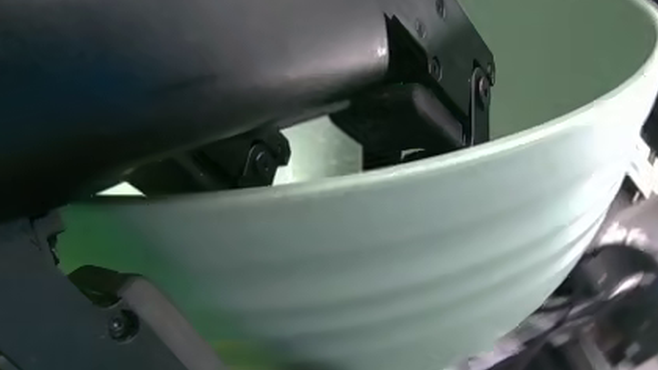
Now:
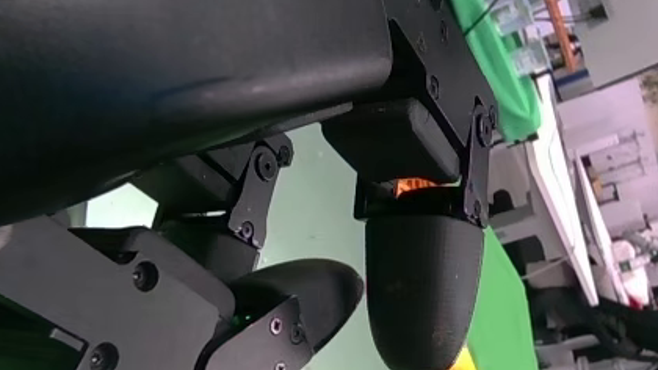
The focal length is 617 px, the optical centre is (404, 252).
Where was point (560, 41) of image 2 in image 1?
hidden
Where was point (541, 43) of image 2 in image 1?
hidden
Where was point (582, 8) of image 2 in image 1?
out of view
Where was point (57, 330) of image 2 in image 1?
on the gripper
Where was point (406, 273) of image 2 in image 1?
out of view
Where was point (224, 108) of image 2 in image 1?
on the gripper
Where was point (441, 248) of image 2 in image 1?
out of view
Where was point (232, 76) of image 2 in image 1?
on the gripper
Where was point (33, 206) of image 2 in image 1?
on the gripper
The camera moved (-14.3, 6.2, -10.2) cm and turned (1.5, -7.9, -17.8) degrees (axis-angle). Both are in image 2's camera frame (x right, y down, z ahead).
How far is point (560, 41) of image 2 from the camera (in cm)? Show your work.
Match in image 1: hidden, so can't triangulate
Depth by eye ≈ 113.1 cm
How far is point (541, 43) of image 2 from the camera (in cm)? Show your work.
Match in image 1: hidden, so can't triangulate
Depth by eye ≈ 109.8 cm
